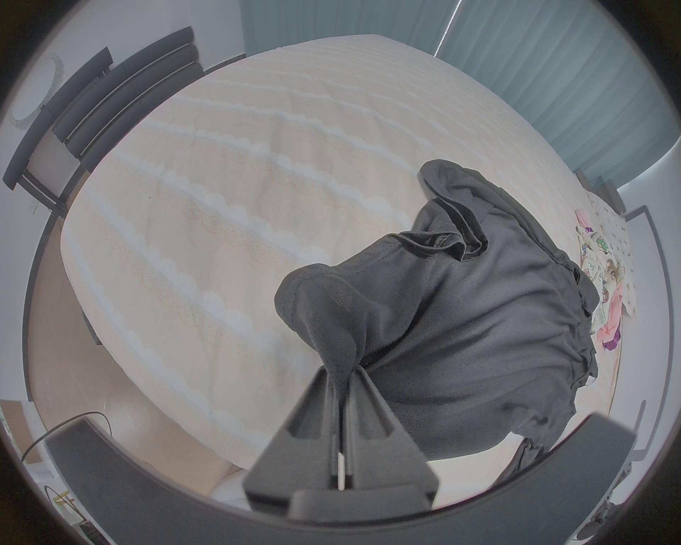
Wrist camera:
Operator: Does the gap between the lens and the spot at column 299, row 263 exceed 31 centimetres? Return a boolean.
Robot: false
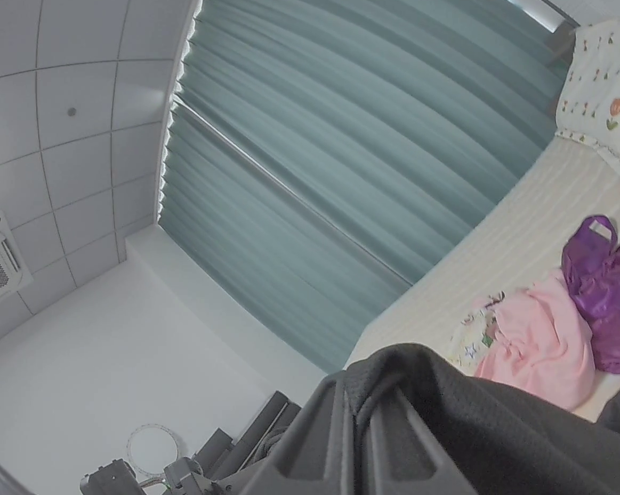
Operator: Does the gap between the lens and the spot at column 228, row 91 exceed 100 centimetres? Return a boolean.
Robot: true
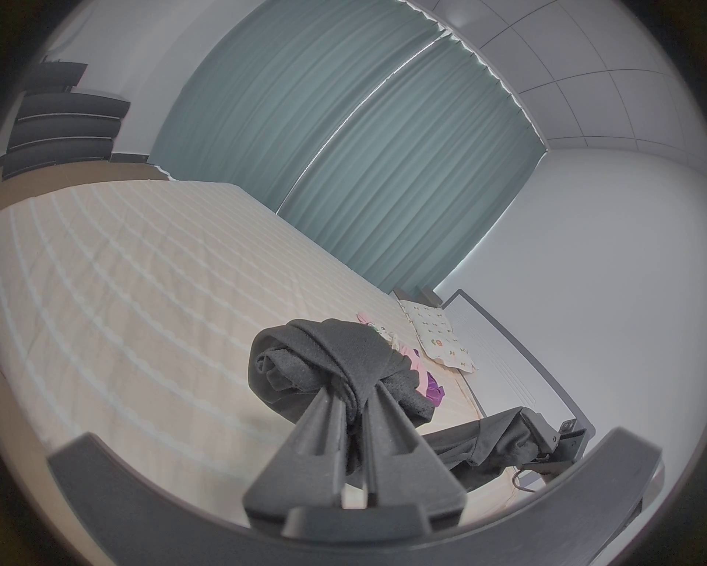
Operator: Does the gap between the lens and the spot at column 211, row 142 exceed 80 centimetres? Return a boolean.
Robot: true
